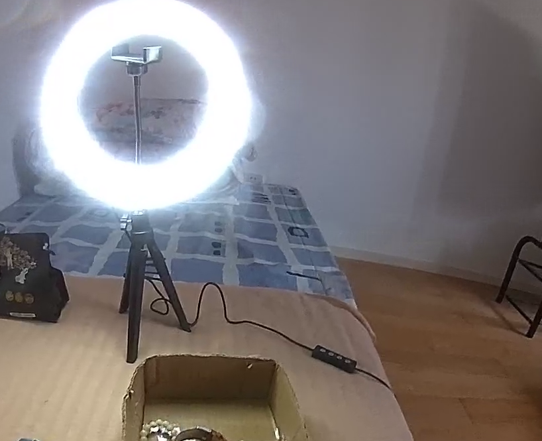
How far into the scene is the small tripod seen at (134, 290), counting from the camera?
=> 0.5 m
Please verify whether the lens is less than 0.54 m from the blue checked mattress seen at (245, 235).
=> no
Between the black printed bag seen at (0, 278) and the blue checked mattress seen at (245, 235), what's the distance?
=> 0.7 m
